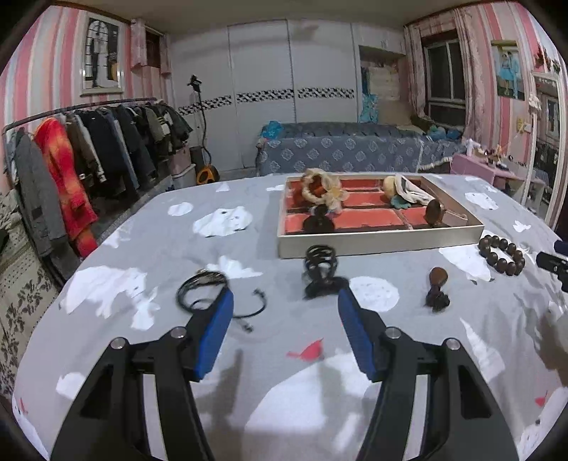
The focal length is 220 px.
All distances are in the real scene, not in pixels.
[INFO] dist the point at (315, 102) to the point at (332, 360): 3.54m.
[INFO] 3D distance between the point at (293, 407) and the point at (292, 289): 0.13m.
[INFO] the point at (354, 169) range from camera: 1.51m.
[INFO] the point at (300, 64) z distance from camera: 2.60m.
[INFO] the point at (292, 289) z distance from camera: 0.23m.
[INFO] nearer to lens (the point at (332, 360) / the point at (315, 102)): The point at (332, 360).
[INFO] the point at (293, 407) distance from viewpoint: 0.12m.
